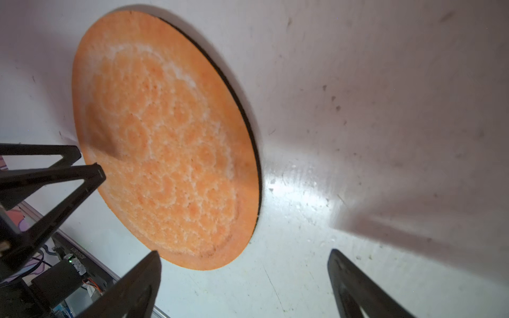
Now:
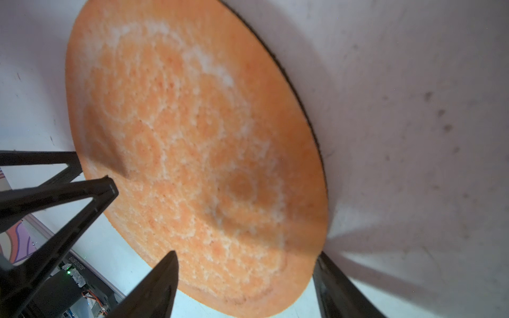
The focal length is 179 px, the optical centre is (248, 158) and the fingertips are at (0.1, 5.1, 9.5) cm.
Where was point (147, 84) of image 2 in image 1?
[137, 86]
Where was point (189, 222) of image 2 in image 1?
[171, 192]
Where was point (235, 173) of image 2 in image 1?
[201, 146]
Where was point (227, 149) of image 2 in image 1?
[195, 130]
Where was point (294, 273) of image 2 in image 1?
[244, 221]
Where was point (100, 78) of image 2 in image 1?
[100, 82]
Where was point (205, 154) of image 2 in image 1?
[181, 135]
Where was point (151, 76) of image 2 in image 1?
[140, 80]
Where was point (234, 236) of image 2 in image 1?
[204, 194]
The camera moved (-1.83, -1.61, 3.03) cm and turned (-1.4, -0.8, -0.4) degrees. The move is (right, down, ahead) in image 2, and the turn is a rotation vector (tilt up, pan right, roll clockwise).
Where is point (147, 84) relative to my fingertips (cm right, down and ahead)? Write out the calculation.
Match in image 1: (137, 86)
Lens distortion: small
With the camera's turn undone = (137, 86) rotated by (1.4, 0.8, 0.4) degrees = (140, 81)
Shift in x = 140 - 147 = -7 px, too small to triangulate
Depth by eye ≈ 8.8 cm
Right of the camera ≈ -5.0 cm
Down from the camera ≈ -3.4 cm
From the fingertips = (right, down, depth) - fingertips = (-5.0, -3.4, 8.8) - (0.1, 5.1, 9.5) = (-5.1, -8.5, -0.7) cm
Between the fingers? no
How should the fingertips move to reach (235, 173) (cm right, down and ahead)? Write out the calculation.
Match in image 1: (201, 146)
Lens distortion: small, but non-square pixels can throw off triangulation
Depth by eye ≈ 8.9 cm
Right of the camera = (x - centre x) × depth / focal length = (235 - 248) × 8.9 / 179 = -0.6 cm
Down from the camera = (y - centre y) × depth / focal length = (173 - 158) × 8.9 / 179 = 0.7 cm
From the fingertips = (right, down, depth) - fingertips = (-0.6, 0.7, 8.9) - (0.1, 5.1, 9.5) = (-0.7, -4.4, -0.6) cm
Between the fingers? no
